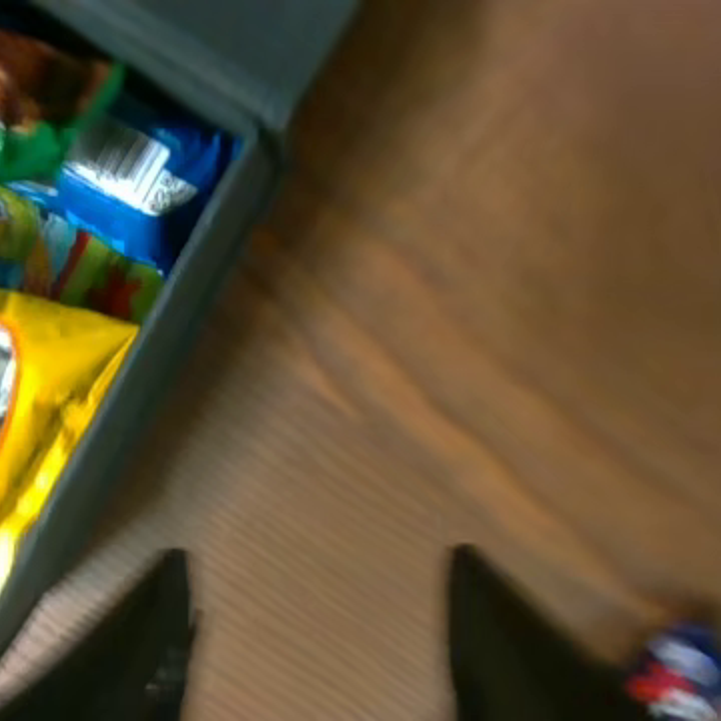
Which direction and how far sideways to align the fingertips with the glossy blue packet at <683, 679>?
0.132 m to the right.
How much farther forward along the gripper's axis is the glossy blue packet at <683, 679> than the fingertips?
Approx. 0.090 m.
